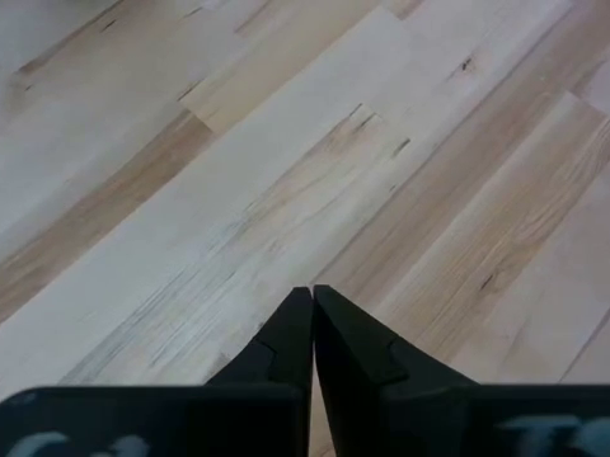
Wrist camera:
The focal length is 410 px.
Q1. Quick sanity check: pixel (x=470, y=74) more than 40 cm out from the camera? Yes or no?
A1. no

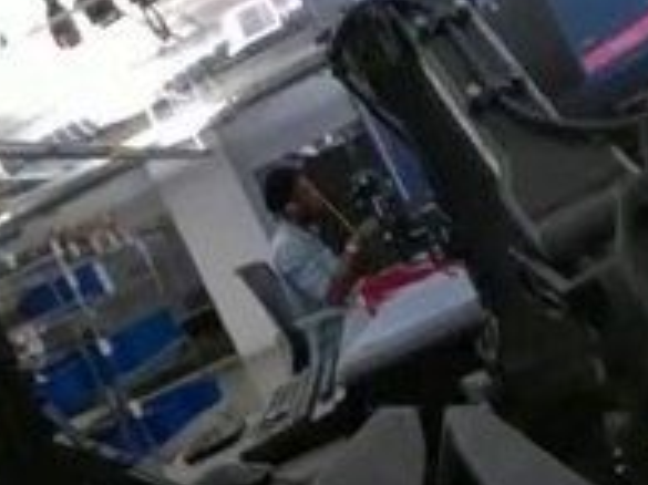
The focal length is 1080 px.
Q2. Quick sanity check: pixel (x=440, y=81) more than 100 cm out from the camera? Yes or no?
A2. no

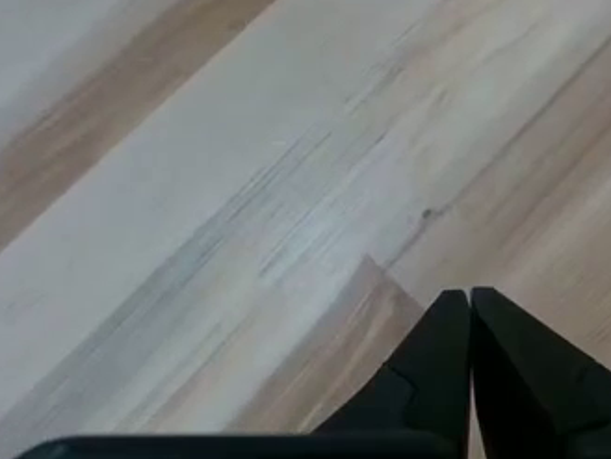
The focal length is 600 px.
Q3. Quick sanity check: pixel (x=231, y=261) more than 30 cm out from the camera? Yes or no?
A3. no

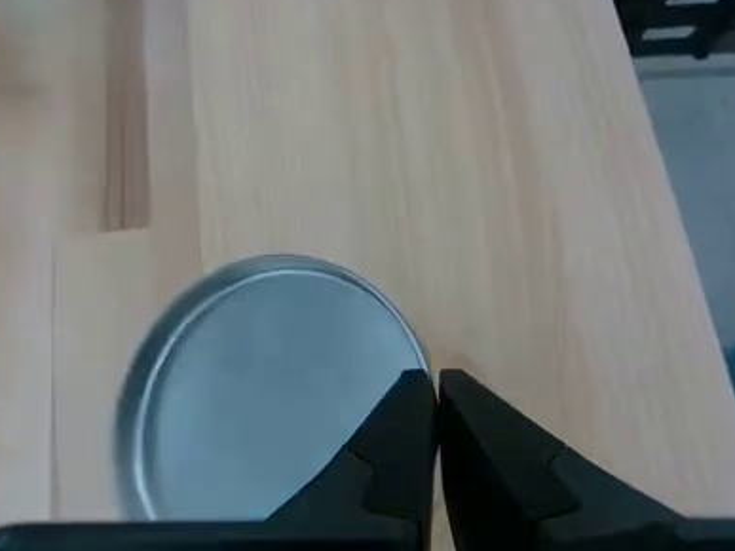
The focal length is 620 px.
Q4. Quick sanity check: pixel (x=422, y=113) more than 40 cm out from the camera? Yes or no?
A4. no

